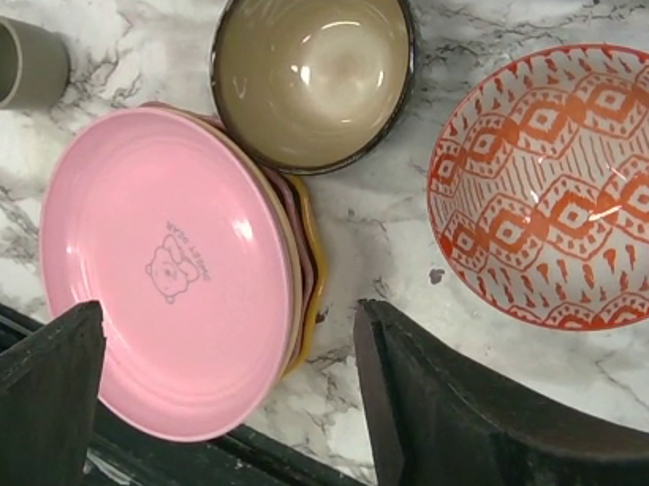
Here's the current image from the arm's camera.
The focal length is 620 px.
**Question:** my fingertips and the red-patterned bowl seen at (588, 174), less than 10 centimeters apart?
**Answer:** no

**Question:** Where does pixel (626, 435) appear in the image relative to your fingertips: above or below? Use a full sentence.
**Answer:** Pixel (626, 435) appears below the fingertips in the image.

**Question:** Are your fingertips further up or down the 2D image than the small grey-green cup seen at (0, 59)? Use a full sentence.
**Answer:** In the 2D image, the fingertips appear further down.

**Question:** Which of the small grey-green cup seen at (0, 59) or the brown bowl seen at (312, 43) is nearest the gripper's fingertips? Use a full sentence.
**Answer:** Measured against the small grey-green cup seen at (0, 59) and the brown bowl seen at (312, 43), the gripper tips sit closer to the brown bowl.

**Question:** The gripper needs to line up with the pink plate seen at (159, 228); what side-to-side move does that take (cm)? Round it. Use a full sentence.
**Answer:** To be in line with the pink plate seen at (159, 228), the fingertips should slide 5 centimeters to the left.

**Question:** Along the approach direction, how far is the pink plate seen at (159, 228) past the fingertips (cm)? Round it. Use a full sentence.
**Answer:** In the pointing direction, the distance still to close between the jaws and the pink plate seen at (159, 228) is 17 centimeters.

